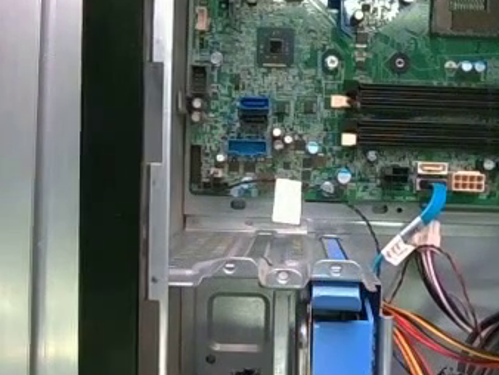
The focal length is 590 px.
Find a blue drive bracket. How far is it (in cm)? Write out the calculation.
Pixel: (341, 310)
Endpoints: (312, 339), (374, 339)
Span in pixels = 374 - 312 = 62 px
Actual span: about 2.1 cm
Depth = focal length * actual span / span in pixels = 590 * 2.1 / 62 = 20.0 cm
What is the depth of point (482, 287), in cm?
34.9
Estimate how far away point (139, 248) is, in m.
0.181
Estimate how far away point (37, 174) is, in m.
0.351
